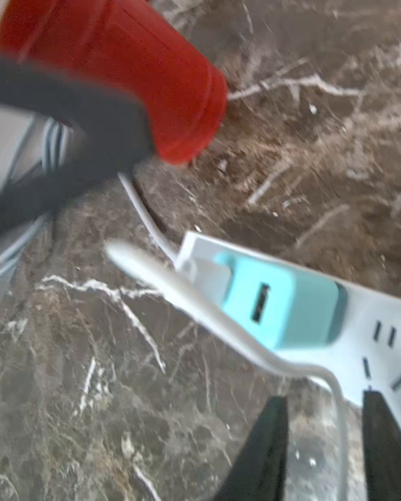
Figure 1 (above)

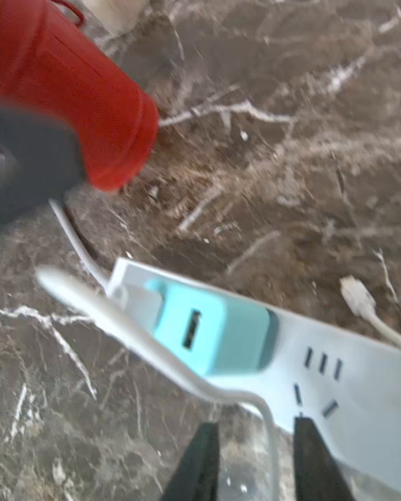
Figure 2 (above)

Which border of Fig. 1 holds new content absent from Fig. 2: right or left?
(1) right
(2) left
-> (2) left
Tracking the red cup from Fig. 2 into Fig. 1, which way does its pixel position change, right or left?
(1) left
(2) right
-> (2) right
